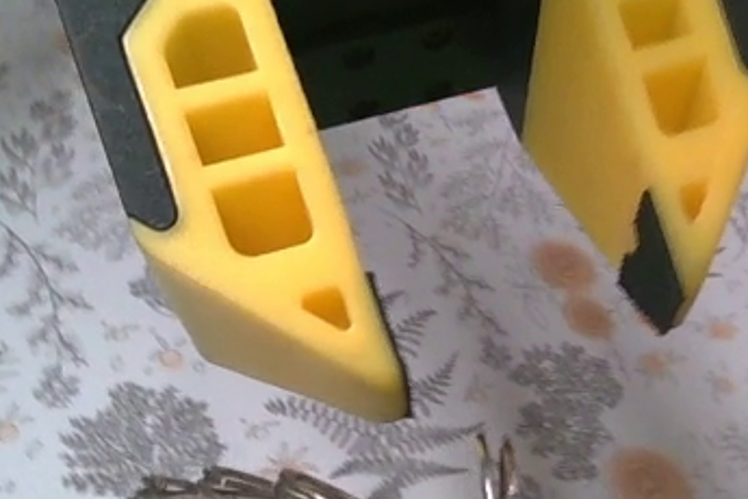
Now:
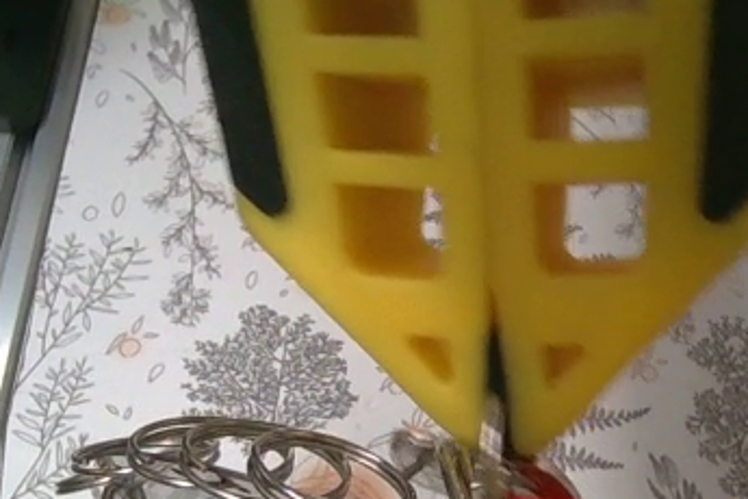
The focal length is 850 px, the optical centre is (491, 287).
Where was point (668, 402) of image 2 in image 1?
[499, 416]
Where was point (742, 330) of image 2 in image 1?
[551, 354]
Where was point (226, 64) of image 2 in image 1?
moved
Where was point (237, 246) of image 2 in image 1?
[100, 338]
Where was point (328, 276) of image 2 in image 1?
moved
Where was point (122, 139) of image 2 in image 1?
out of view
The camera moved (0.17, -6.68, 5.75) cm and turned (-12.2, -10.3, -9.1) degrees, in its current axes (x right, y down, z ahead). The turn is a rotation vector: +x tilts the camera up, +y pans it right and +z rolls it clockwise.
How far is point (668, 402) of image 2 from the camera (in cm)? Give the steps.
Match in image 1: (499, 416)
Lens distortion: small
With the camera's turn undone = (499, 416) rotated by (12.2, 10.3, 9.1) degrees = (646, 247)
Disparity in y = 247 - 402 = -155 px
Pixels from centre = 247 - 287 = -40 px
Depth = (focal length · move down - pixels from centre · move ahead) / disparity = (850 · (-6.68) - (-40) · 5.75) / (-155) = (-5678 - (-230)) / (-155) = -5448 / (-155) = 35.1 cm
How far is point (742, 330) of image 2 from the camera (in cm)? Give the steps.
Match in image 1: (551, 354)
Lens distortion: small
With the camera's turn undone = (551, 354) rotated by (12.2, 10.3, 9.1) degrees = (712, 193)
Disparity in y = 193 - 330 = -137 px
Pixels from centre = 193 - 287 = -94 px
Depth = (focal length · move down - pixels from centre · move ahead) / disparity = (850 · (-6.68) - (-94) · 5.75) / (-137) = (-5678 - (-540.5)) / (-137) = -5137.5 / (-137) = 37.5 cm
